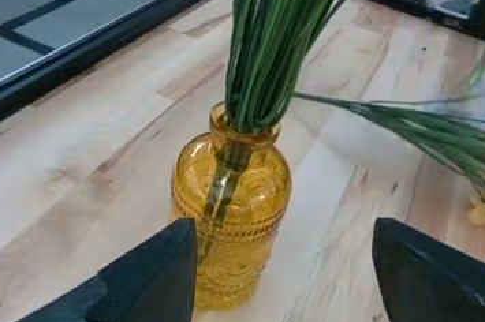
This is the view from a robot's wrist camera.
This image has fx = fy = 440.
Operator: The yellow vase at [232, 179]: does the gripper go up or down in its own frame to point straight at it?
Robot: Down
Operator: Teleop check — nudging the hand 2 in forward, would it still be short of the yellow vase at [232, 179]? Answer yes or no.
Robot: Yes
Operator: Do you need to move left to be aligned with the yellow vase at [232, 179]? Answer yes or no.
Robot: Yes
